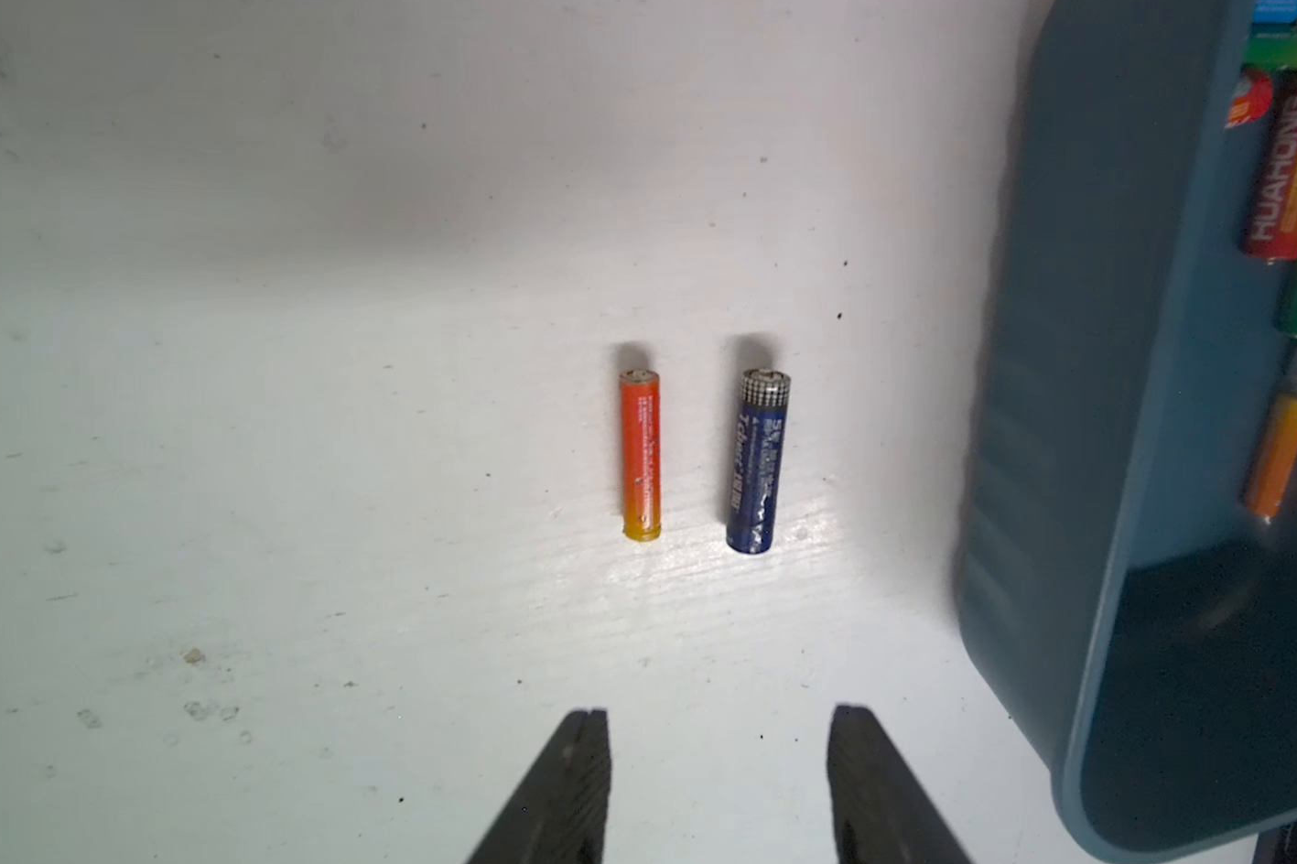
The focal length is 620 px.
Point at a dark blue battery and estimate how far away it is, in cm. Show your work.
Position in the image: (757, 463)
Endpoints: (745, 554), (766, 367)
Apparent size = sqrt((766 - 745)^2 + (554 - 367)^2) = 188 px
Physical size: about 4.9 cm
Depth = focal length * physical size / apparent size = 620 * 4.9 / 188 = 16.2 cm
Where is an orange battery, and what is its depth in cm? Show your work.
Position in the image: (642, 455)
Endpoints: (639, 370), (641, 541)
Apparent size = sqrt((641 - 639)^2 + (541 - 370)^2) = 171 px
Physical size: about 4.4 cm
Depth = focal length * physical size / apparent size = 620 * 4.4 / 171 = 16.0 cm
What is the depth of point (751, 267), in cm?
16.0
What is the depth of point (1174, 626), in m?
0.241
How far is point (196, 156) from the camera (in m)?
0.123
